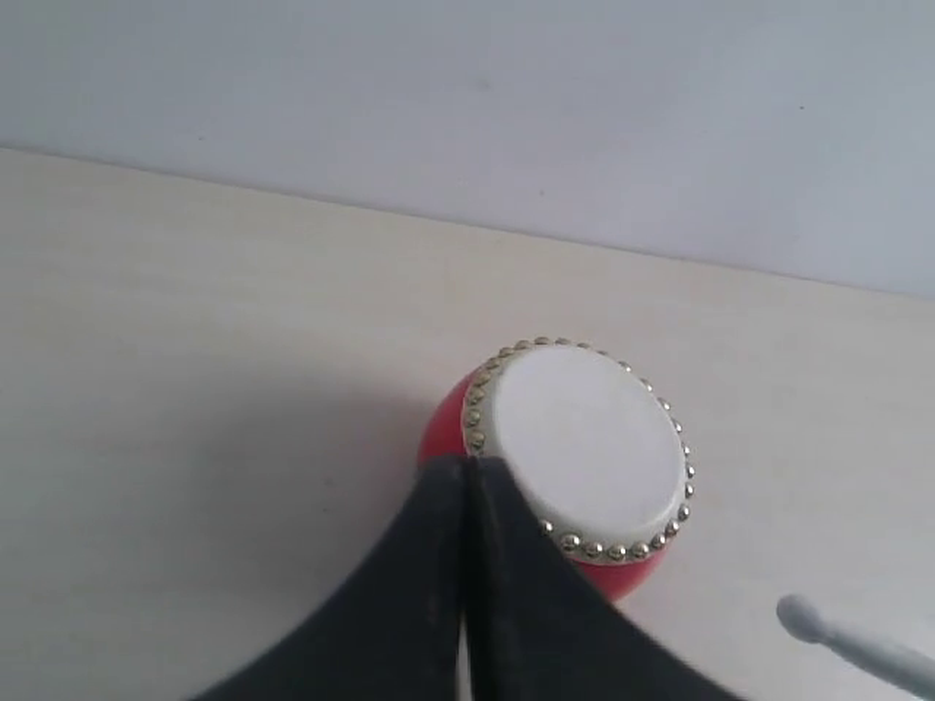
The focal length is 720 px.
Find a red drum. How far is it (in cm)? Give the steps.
Location: (595, 453)
Edges: (469, 373), (681, 526)
Apparent size = √((681 - 469)² + (526 - 373)²) = 261 px
Actual size ≈ 12.7 cm
Depth = focal length · actual size / apparent size = 720 · 12.7 / 261 = 35.0 cm
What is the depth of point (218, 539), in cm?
37.7
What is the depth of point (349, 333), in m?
0.49
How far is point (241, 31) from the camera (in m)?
0.44
